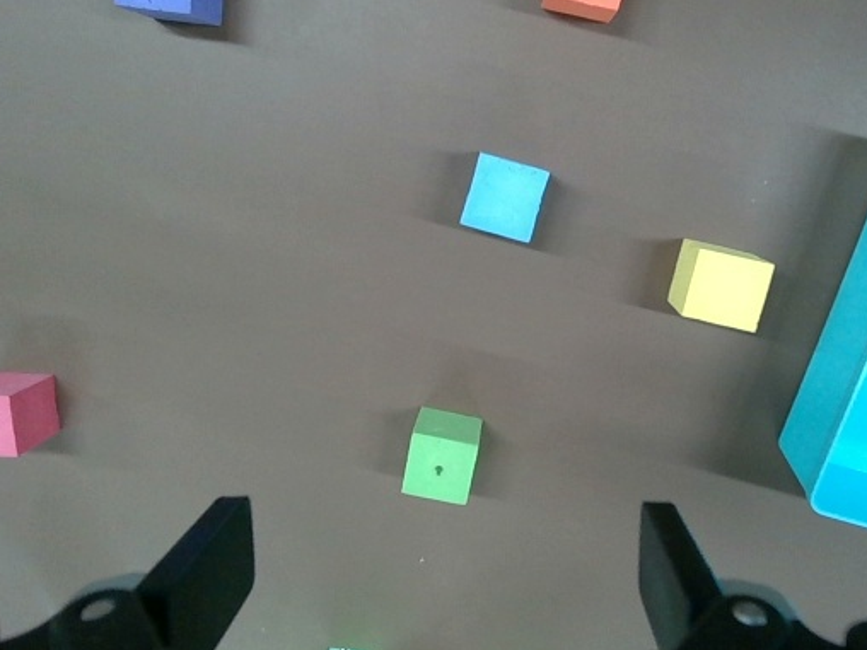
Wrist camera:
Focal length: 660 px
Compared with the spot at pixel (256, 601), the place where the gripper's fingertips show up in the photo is higher.
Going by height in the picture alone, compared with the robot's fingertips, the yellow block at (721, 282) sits higher.
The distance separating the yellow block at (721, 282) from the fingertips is 43.1cm.
